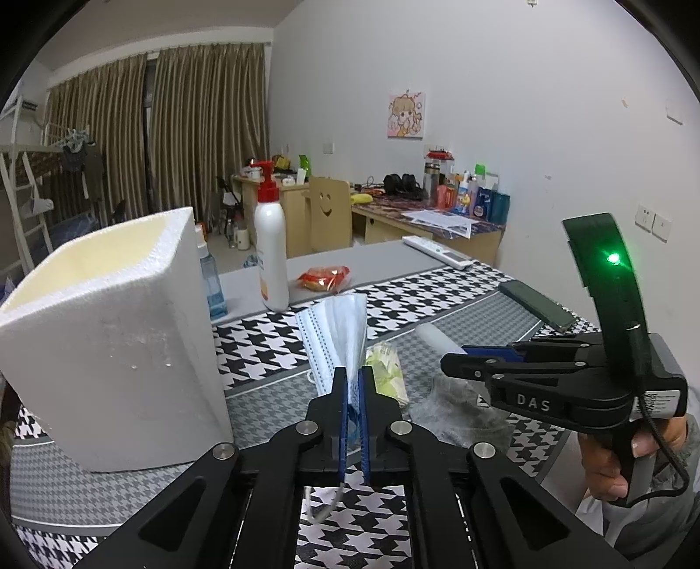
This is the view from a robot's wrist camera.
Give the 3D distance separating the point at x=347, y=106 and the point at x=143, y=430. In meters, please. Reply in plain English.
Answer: Around 2.27 m, point to point.
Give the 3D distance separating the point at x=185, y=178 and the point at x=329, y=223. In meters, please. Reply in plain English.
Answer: Around 2.81 m, point to point.
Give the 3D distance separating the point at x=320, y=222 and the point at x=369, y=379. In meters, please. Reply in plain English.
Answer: Around 1.30 m, point to point.
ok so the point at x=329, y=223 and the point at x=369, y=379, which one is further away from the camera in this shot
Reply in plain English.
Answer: Probably the point at x=329, y=223.
